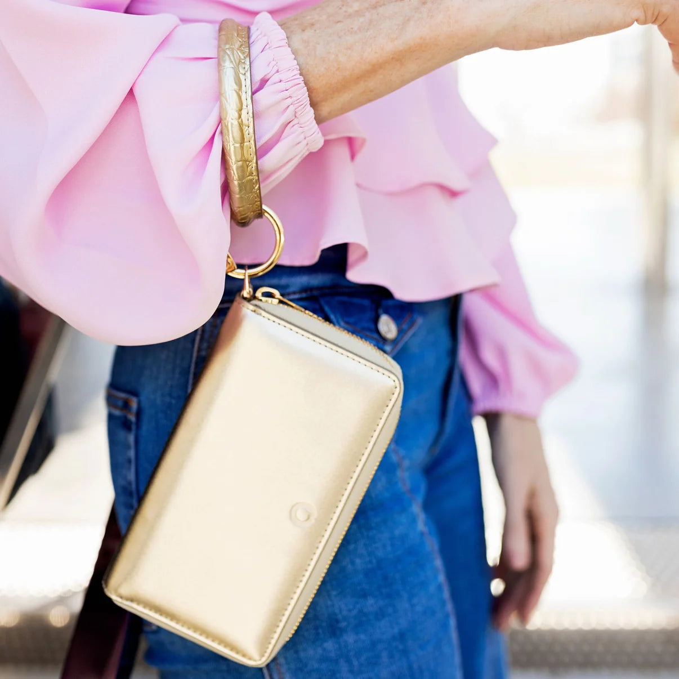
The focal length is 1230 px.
depth of the gold bangle bracelet: 59.4 centimetres.
nearer to lens (pixel (81, 150) / pixel (148, 392)): Pixel (81, 150).
the gold bangle bracelet at (238, 123) distance from pixel (112, 235): 8.6 centimetres.
straight-line distance pixel (81, 150) to pixel (441, 485): 35.1 centimetres.
further back: pixel (112, 235) or pixel (441, 485): Pixel (441, 485).
